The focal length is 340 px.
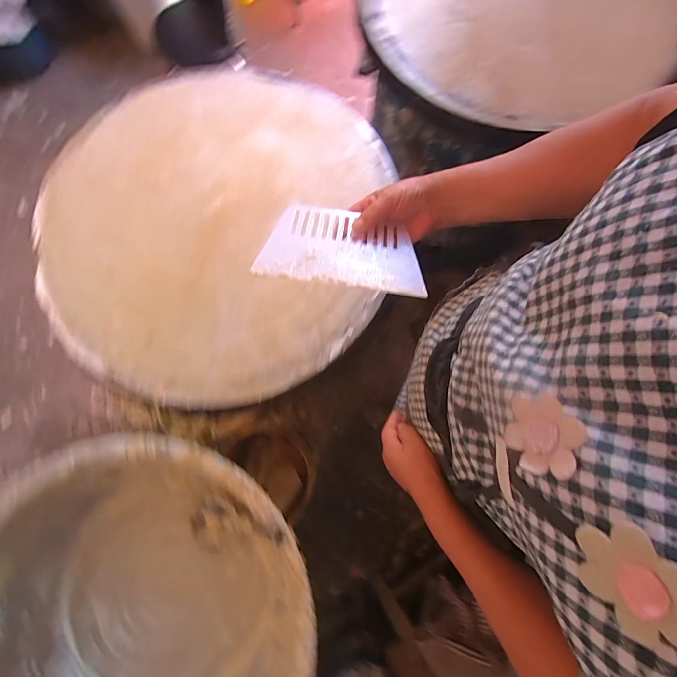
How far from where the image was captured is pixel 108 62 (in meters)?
1.571

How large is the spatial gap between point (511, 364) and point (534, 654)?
23.4 cm

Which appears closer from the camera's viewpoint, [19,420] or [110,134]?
[110,134]

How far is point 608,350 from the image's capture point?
0.162 meters

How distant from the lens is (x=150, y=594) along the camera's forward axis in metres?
0.762

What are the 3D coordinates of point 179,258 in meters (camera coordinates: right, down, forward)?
(-0.261, -0.132, 0.553)

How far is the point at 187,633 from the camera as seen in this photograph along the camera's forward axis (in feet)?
2.434

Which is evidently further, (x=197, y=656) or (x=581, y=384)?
(x=197, y=656)

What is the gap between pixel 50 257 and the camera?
53.4cm

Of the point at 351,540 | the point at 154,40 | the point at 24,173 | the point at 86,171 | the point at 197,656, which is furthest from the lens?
the point at 154,40

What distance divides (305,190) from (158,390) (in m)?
0.408

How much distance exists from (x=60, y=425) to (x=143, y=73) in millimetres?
1678

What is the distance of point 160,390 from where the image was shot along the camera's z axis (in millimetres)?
518

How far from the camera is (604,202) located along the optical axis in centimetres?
19.2

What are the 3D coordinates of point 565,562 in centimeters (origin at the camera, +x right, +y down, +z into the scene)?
(10.9, 10.7, 16.2)

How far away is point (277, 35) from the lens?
5.199ft

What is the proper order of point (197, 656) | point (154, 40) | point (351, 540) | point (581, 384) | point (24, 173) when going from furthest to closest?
point (154, 40), point (24, 173), point (351, 540), point (197, 656), point (581, 384)

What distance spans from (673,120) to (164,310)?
59.2 centimetres

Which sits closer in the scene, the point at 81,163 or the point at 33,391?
the point at 81,163

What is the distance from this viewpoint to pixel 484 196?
1.205ft

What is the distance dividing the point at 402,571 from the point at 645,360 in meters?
1.207

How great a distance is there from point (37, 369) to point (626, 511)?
4.791 feet

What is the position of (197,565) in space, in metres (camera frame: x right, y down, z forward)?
(-0.355, 0.572, 0.850)
